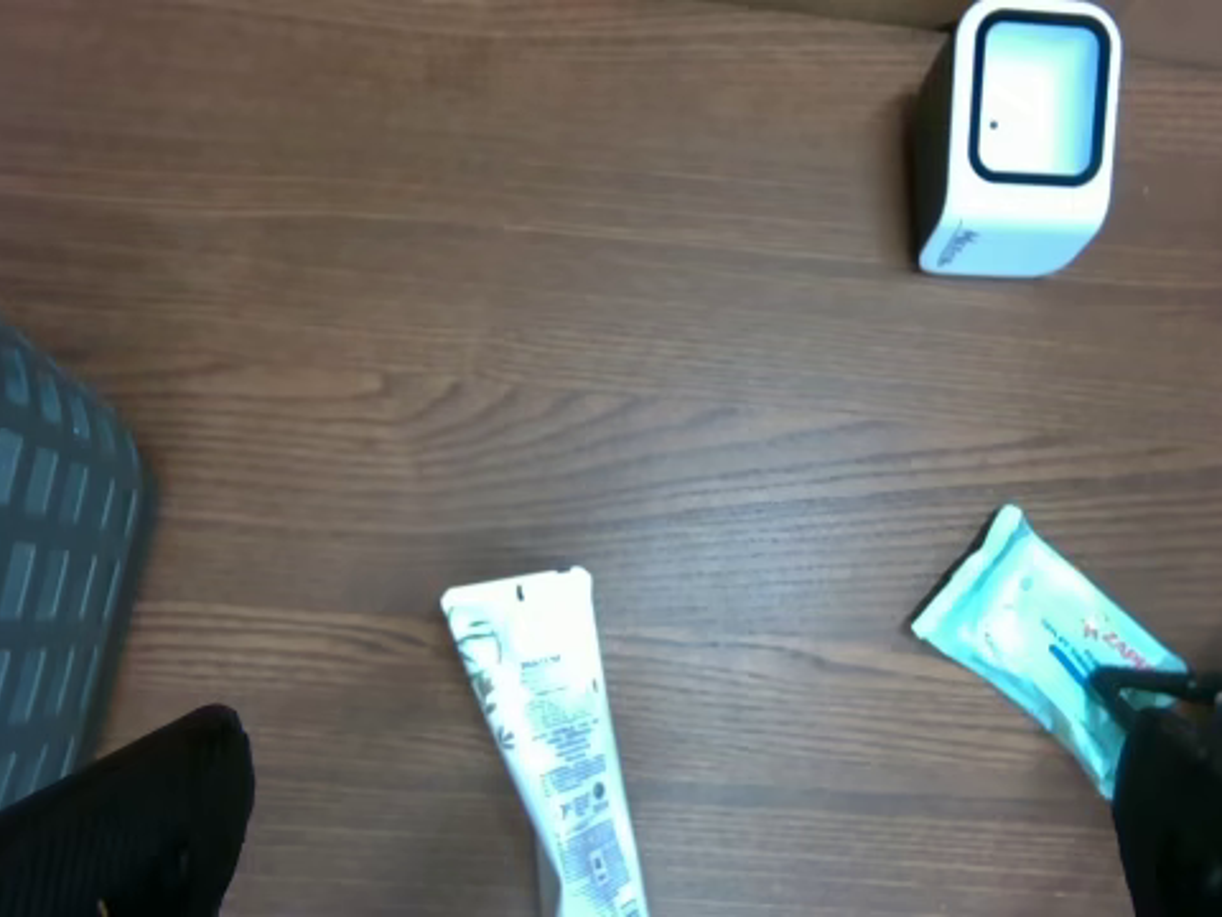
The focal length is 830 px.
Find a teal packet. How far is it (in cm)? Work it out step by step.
Position in the image: (1019, 620)
Edges: (1014, 702), (1105, 596)
Span in the image = √((1105 − 1014)² + (702 − 596)²) = 140 px
Physical span ≈ 7.2 cm
Depth = focal length × physical span ÷ span in the image = 830 × 7.2 ÷ 140 = 42.7 cm
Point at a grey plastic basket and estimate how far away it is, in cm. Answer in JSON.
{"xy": [1, 482], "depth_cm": 26.6}
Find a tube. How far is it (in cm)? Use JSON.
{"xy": [518, 620], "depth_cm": 38.3}
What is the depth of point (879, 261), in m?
0.474
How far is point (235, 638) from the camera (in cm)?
39.6
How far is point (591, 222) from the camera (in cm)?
46.1
